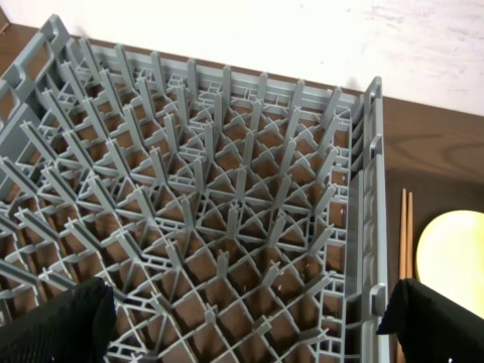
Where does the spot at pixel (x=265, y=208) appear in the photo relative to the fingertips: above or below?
Above

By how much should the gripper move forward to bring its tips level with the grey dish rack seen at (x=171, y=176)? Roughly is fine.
34 cm

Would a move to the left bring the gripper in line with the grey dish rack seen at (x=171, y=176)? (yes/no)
Yes

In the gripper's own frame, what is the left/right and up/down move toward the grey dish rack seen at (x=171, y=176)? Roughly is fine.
10 cm left, 12 cm down

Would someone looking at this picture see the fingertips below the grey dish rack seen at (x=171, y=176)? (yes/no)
Yes

